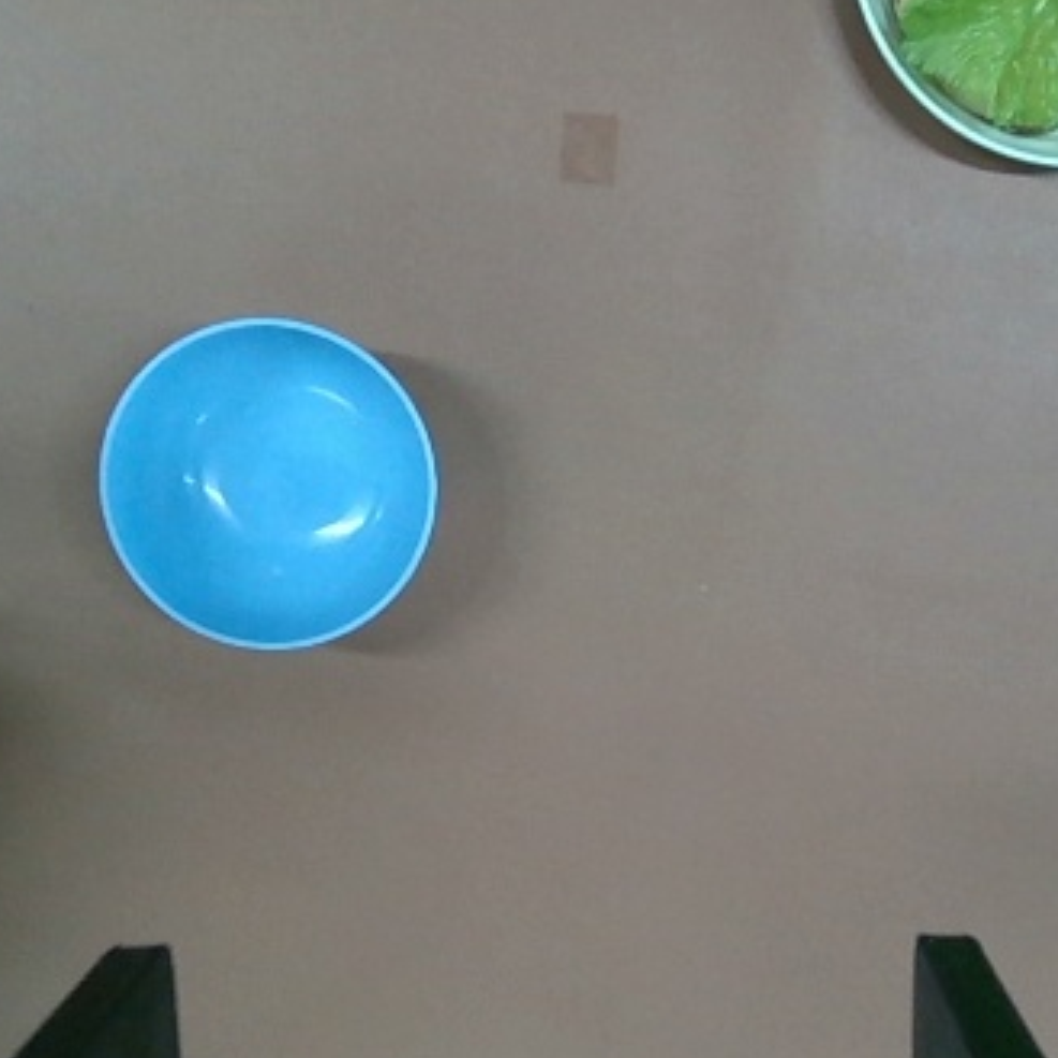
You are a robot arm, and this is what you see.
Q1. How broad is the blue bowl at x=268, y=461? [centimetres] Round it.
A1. Around 13 cm across.

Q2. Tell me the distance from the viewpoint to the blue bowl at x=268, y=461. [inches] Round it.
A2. Estimated at 22 in.

